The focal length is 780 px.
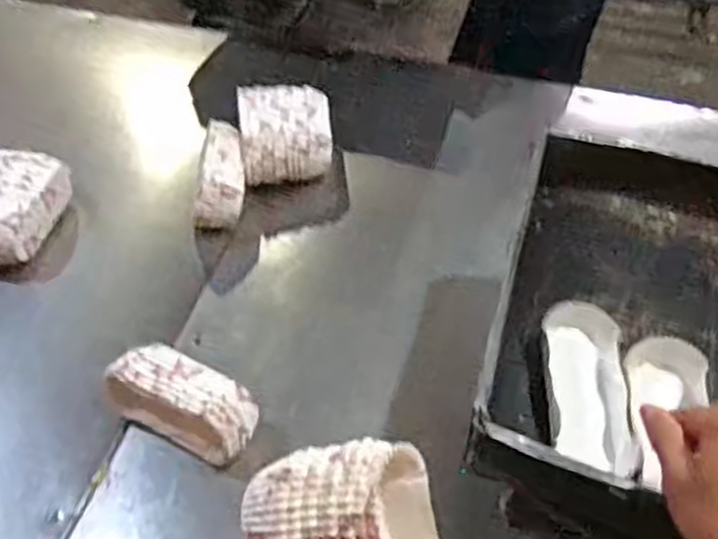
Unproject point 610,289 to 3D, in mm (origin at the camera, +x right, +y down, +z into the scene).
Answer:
(235, 18, 716)

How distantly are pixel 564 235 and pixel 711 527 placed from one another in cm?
35.7

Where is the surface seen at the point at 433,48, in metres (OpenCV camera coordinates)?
(0.126, -0.372, 1.298)

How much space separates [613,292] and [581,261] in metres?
0.04

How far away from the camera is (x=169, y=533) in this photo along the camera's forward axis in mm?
707

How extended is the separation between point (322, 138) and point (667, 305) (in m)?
0.49

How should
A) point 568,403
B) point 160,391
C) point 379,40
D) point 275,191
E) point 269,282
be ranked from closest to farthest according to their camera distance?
point 568,403 → point 160,391 → point 269,282 → point 275,191 → point 379,40

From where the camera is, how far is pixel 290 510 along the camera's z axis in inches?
14.80

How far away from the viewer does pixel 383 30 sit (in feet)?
4.02

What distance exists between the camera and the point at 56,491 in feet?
2.43

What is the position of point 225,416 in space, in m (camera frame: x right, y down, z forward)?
(-0.122, 0.135, 0.717)

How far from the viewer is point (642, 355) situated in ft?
2.01

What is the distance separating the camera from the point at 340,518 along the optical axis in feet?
1.19

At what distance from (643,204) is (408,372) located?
29.6cm

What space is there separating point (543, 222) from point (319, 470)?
1.440ft

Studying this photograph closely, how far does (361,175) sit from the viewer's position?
1.03 m

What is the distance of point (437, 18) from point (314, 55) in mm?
223

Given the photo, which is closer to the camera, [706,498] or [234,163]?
[706,498]

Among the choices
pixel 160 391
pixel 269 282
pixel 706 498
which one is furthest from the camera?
pixel 269 282

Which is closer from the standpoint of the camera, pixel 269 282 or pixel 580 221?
pixel 580 221

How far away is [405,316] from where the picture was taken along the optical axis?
2.777 feet

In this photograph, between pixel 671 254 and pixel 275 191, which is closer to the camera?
pixel 671 254

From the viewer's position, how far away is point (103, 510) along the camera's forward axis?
2.396 feet
